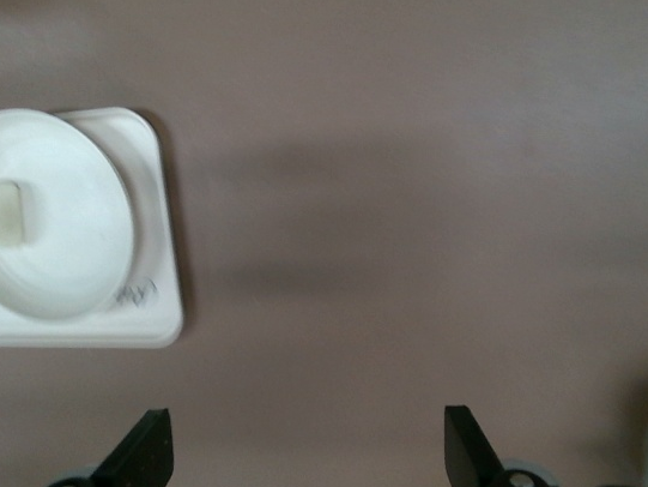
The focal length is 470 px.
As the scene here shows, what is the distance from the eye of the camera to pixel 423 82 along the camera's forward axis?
35.5 centimetres

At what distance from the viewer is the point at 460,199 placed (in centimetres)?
36.8

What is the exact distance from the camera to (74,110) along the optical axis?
1.404 feet

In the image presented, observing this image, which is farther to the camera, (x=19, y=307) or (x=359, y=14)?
(x=19, y=307)

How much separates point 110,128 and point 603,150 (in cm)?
40.8

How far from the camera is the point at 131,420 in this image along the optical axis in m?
0.49

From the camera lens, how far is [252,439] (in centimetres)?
46.4

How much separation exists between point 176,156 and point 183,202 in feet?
0.13

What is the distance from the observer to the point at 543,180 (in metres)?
0.35

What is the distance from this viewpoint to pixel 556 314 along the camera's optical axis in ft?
1.22

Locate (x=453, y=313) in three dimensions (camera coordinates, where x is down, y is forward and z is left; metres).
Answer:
(0.060, 0.390, -0.110)

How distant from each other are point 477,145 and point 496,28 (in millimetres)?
85

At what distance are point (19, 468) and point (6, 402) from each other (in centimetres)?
8.5

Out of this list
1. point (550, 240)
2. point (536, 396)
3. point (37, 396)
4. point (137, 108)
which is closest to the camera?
point (550, 240)

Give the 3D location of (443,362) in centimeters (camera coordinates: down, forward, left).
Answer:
(10.4, 40.1, -10.5)

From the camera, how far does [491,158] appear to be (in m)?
0.36

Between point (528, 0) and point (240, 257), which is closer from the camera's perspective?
point (528, 0)

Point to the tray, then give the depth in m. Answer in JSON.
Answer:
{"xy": [159, 282], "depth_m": 0.445}
